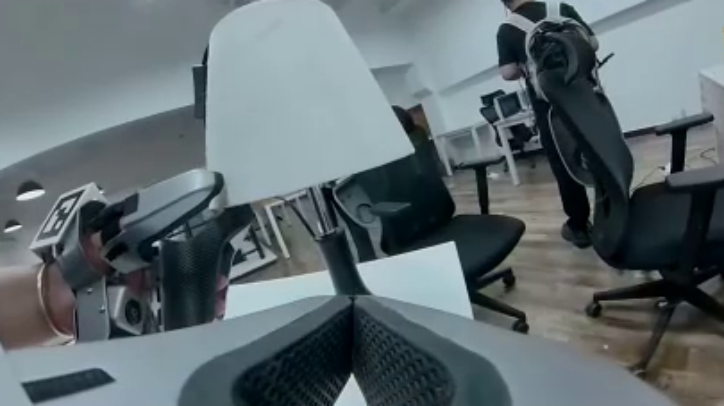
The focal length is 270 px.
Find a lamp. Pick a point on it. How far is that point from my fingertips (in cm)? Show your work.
Where the fingertips would meet: at (336, 292), depth: about 10.7 cm
Lamp: at (301, 115), depth: about 19.7 cm
Forward = object depth - fingertip depth = 19.7 - 10.7 = 9.0 cm
Right of the fingertips: about -3.1 cm
Down from the fingertips: about -9.0 cm
Total distance = sqrt(forward^2 + right^2 + down^2) = sqrt(9.0^2 + (-3.1)^2 + (-9.0)^2) = 13.1 cm
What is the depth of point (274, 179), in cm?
18.8
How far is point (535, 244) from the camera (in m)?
1.590
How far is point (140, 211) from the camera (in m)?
0.168
